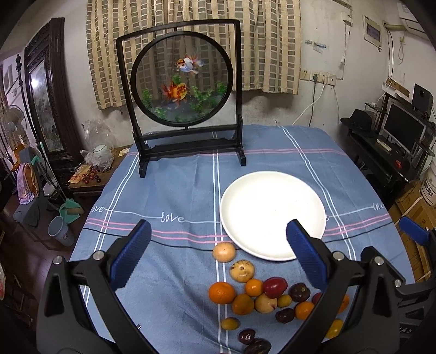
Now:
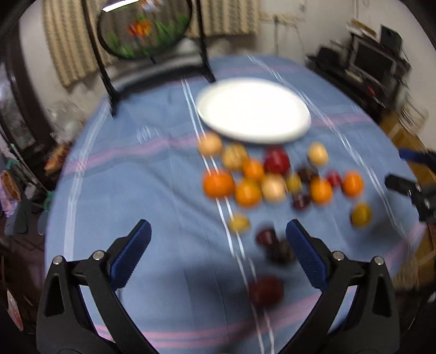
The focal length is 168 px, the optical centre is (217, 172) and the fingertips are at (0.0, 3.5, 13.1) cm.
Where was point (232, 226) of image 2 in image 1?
[224, 324]
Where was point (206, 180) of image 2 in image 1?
[213, 286]
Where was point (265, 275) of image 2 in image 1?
out of view
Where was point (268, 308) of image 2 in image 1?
out of view
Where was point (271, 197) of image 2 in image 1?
[261, 311]
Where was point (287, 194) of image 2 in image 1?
[275, 310]
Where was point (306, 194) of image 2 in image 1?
[292, 311]
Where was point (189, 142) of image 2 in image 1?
[206, 239]
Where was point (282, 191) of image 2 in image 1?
[272, 309]
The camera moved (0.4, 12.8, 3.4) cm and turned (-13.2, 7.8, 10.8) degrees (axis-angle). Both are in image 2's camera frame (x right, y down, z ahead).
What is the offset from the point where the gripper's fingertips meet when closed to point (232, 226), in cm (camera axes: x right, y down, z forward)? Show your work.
Match in image 1: (224, 324)
Lens distortion: too large to triangulate
Estimated depth: about 20.5 cm
Right of the camera: about 1.8 cm
Down from the camera: about 6.9 cm
Offset = (right, down, depth) - fingertips = (1.8, 6.9, 20.5) - (0.0, 3.5, 13.1) = (1.8, 3.4, 7.4) cm
Is that point where the fingertips would close? no
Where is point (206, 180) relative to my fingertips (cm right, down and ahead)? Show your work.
Match in image 1: (213, 286)
Lens distortion: too large to triangulate
Estimated depth: about 22.6 cm
Right of the camera = (x - centre x) * depth / focal length = (206 - 217) * 22.6 / 168 = -1.5 cm
Down from the camera = (y - centre y) * depth / focal length = (180 - 172) * 22.6 / 168 = 1.1 cm
Offset = (right, down, depth) - fingertips = (-1.5, 1.1, 22.6) - (0.0, 3.5, 13.1) = (-1.5, -2.4, 9.5) cm
Is that point where the fingertips would close? no
